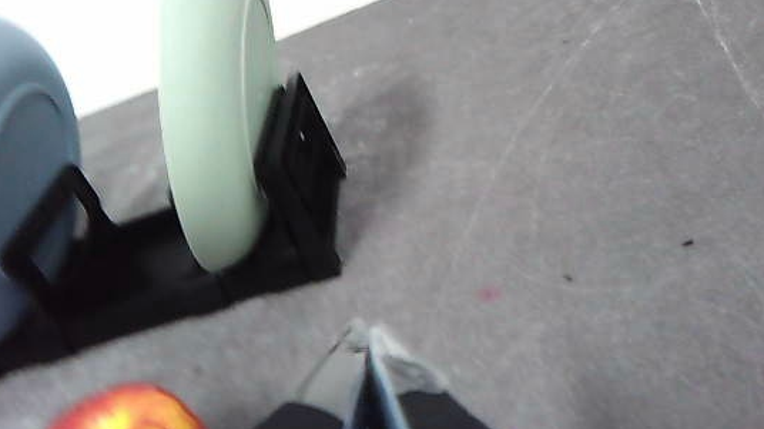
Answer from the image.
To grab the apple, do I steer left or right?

left

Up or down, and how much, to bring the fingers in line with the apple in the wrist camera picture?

down by 8.5cm

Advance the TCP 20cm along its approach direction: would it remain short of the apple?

no

